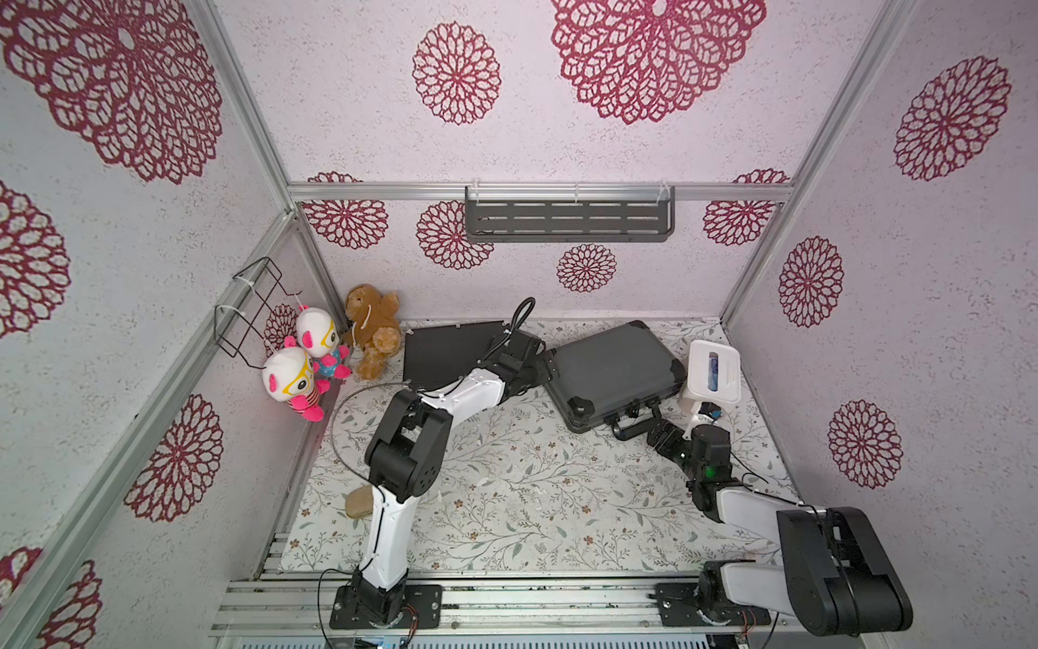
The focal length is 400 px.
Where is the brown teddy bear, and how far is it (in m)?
(375, 332), 1.002 m
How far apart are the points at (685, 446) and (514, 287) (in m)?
0.652
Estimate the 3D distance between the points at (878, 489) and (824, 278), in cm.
44.7
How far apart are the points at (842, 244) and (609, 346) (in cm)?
53.2
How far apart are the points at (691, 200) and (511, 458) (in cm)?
76.7
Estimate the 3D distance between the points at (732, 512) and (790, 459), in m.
0.515
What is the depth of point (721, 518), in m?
0.647
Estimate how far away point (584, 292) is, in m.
1.220
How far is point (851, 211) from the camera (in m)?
0.817
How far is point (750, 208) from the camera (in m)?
1.005
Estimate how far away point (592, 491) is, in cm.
90.3
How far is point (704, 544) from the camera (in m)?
0.832
